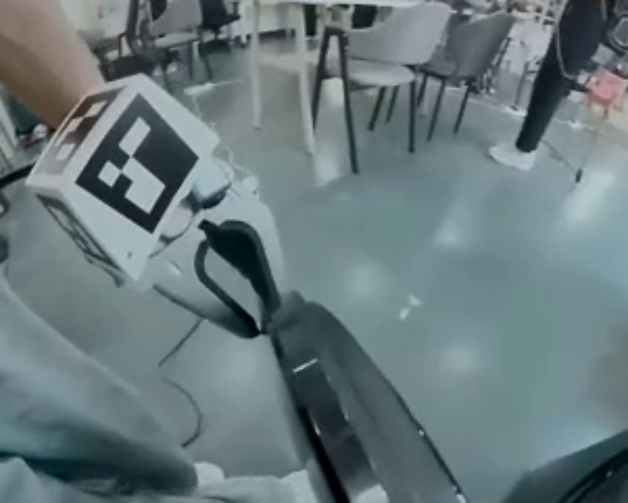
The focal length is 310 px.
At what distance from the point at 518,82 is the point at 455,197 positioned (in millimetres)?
2389

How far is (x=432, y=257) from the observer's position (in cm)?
115.1

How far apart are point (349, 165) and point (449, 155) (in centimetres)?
62.4

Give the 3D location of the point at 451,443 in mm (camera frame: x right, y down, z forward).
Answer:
(340, 479, 644)

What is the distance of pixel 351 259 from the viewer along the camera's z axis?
115.2 centimetres

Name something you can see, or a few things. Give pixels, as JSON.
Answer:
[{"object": "door", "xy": [349, 426]}]

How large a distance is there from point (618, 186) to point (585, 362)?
6.265 feet

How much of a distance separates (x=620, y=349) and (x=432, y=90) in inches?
90.79

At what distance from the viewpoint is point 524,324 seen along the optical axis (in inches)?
35.65

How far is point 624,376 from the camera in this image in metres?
0.709

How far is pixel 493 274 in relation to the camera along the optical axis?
3.557 ft

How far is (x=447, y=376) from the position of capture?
31.12 inches

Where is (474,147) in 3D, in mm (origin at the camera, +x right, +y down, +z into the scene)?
(974, -720, 1907)

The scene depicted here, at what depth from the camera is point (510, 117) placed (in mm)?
2446

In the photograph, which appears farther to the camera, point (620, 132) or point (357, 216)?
point (620, 132)

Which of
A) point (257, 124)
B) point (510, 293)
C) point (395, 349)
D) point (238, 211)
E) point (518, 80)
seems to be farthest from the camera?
point (518, 80)

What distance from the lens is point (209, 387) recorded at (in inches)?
33.25

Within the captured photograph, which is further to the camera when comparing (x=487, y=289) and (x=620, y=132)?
(x=620, y=132)
